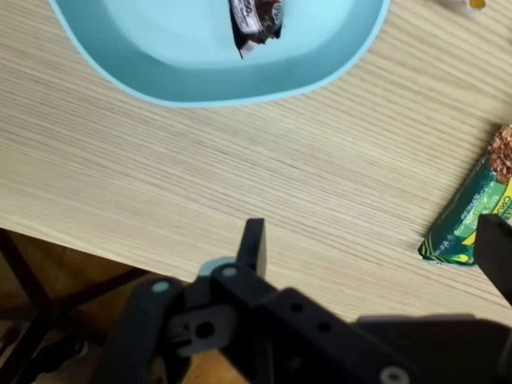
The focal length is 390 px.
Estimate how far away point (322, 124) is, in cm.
28.1
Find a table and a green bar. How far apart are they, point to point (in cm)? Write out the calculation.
Table: at (218, 160), depth ≈ 30.0 cm
Green bar: at (486, 194), depth ≈ 28.4 cm
Gap in the image plane ≈ 19.9 cm
Depth gap = 30.0 - 28.4 = 1.6 cm
Total distance = √(gap in the image plane² + depth gap²) = √(19.9² + 1.6²) = 20.0 cm
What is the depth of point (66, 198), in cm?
32.6
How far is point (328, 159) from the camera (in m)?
0.30
